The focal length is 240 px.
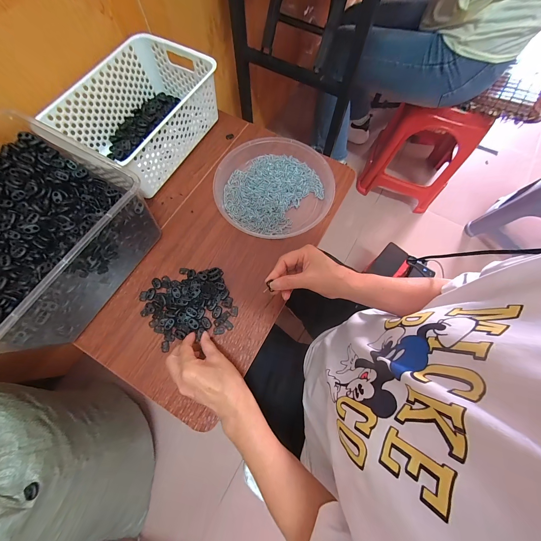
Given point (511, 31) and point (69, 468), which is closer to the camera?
point (69, 468)

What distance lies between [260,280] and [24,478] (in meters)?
0.503

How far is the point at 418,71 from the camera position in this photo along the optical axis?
657mm

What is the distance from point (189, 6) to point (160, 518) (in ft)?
4.811

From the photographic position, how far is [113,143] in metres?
0.537

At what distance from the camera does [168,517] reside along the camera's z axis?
0.728m

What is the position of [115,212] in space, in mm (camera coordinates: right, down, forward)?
(-211, -79, 323)

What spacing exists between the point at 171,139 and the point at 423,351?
535 millimetres

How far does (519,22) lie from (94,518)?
1481 mm

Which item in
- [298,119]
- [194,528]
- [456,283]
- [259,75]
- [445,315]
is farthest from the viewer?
[298,119]

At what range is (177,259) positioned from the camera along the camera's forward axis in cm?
45.4

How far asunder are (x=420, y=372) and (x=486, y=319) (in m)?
0.079

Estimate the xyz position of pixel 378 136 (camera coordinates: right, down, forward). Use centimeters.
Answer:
(52.3, -65.0, 115.5)

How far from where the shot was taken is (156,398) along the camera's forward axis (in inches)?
14.83

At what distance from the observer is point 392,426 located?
0.709ft

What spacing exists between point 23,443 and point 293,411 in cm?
45.7

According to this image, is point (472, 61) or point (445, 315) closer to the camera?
point (445, 315)

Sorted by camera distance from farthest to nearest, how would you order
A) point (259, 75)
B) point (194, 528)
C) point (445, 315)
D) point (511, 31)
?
1. point (259, 75)
2. point (194, 528)
3. point (511, 31)
4. point (445, 315)

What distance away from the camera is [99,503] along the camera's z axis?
537 millimetres

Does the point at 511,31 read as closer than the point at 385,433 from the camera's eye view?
No

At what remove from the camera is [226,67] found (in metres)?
0.803

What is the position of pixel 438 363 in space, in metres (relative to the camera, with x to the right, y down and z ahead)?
(0.157, 0.087, 0.222)

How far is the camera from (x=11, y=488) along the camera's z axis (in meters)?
0.382
